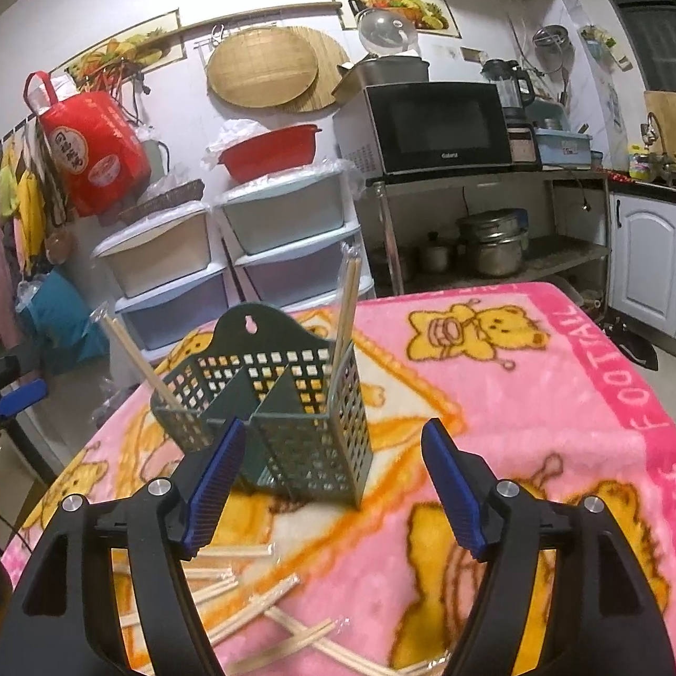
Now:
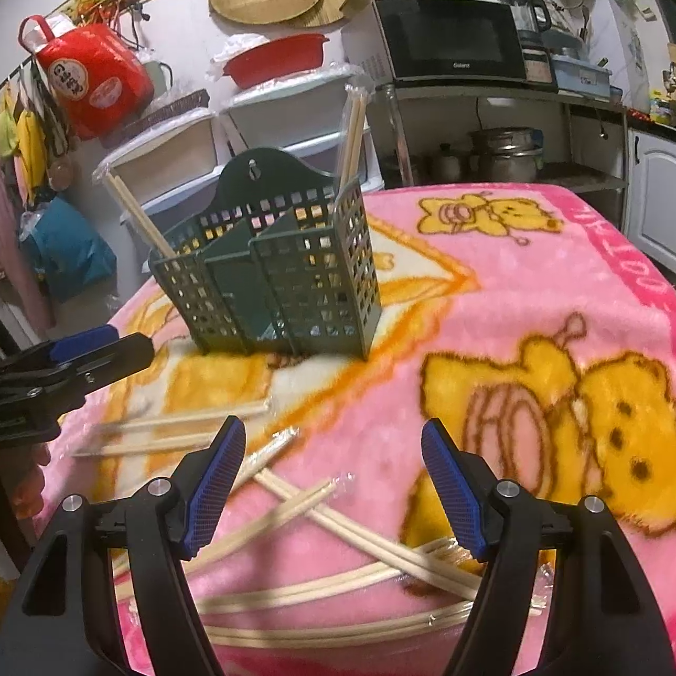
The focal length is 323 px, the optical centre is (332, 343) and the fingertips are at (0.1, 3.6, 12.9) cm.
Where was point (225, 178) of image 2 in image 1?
[221, 326]
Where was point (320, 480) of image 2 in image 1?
[321, 620]
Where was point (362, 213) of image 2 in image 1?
[355, 379]
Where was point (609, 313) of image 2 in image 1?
[586, 448]
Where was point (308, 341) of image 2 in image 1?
[305, 491]
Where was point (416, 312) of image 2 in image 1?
[404, 462]
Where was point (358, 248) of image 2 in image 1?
[351, 417]
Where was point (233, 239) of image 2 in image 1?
[233, 396]
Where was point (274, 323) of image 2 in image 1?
[272, 471]
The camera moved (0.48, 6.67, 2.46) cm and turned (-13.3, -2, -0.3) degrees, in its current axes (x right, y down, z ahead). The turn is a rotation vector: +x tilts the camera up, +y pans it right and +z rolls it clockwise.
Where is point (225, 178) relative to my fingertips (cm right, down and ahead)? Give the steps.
In image 1: (221, 326)
Lens distortion: too large to triangulate
Estimated depth ≈ 24.8 cm
Right of the camera ≈ -9.6 cm
Down from the camera ≈ -14.6 cm
From the fingertips = (right, down, depth) - fingertips = (-9.6, -14.6, 24.8) - (0.1, 3.6, 12.9) = (-9.7, -18.2, 11.9) cm
If I closed now, would that point be between the fingertips? no
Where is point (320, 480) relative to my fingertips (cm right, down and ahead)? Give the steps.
In image 1: (321, 620)
Lens distortion: too large to triangulate
Estimated depth ≈ 17.6 cm
Right of the camera ≈ -0.7 cm
Down from the camera ≈ 8.0 cm
From the fingertips = (right, down, depth) - fingertips = (-0.7, 8.0, 17.6) - (0.1, 3.6, 12.9) = (-0.8, 4.4, 4.7) cm
If I closed now, would that point be between the fingertips? no
